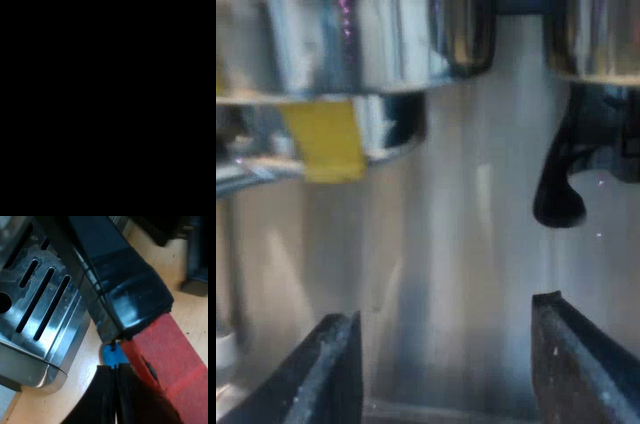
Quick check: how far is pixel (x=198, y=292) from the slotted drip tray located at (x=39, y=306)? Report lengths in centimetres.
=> around 12.9 cm
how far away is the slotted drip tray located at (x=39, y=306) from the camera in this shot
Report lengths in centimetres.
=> around 22.6 cm
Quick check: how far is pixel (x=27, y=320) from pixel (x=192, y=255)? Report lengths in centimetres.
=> around 13.8 cm
